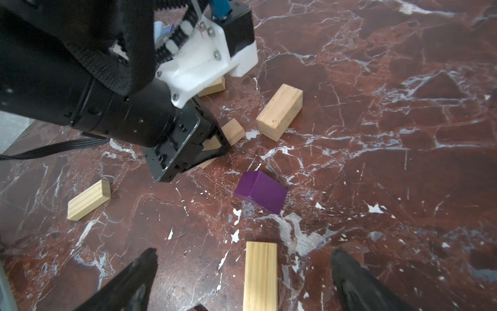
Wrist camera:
### To drag the purple block at (257, 189) across to the wood block at (277, 115), does it go up or down in the image?
up

### vertically in the picture, does the pale block at (261, 255) go down or up to reach the wood block at (277, 115)?
up

### Is the wood block at (277, 115) small enough across to fit between gripper fingers set to 2 centimeters? Return a boolean.
false

